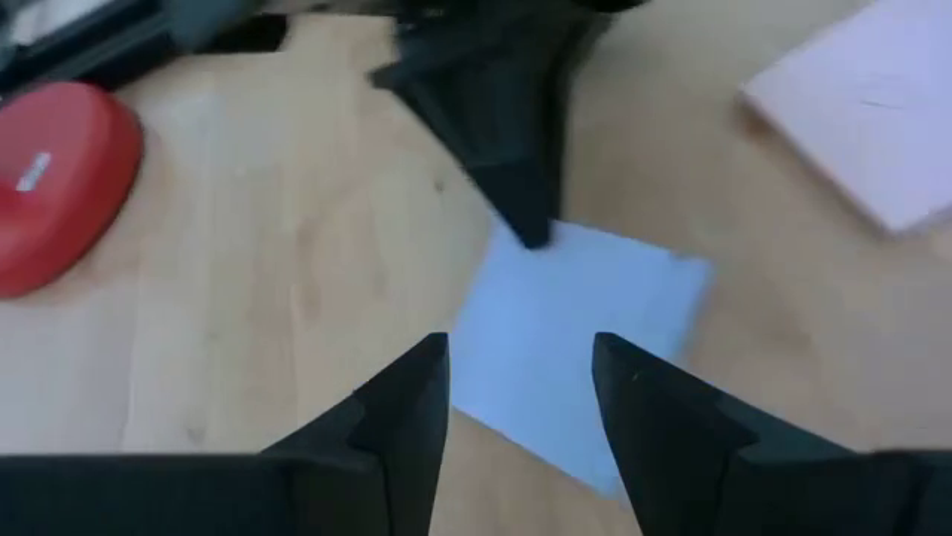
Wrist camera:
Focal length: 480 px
The pale notepad at 854,96 is on the left or the right of the end effector?
Hmm, right.
Is the pale notepad at 854,96 beyond where the jaws end up after a 13 centimetres advance along their pointing direction?
Nope
how about the pale notepad at 854,96, up or down from the tool axis in the gripper cam?
Nudge it up.
